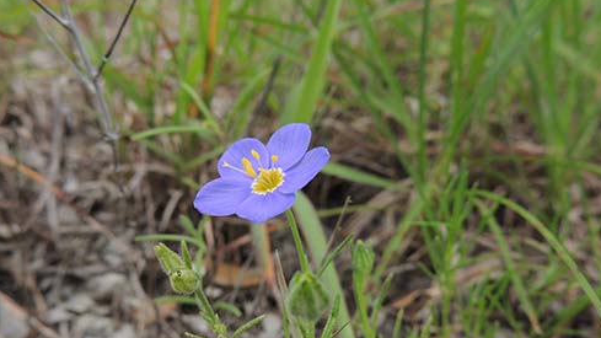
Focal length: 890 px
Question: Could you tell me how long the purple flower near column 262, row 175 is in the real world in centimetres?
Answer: 2.4

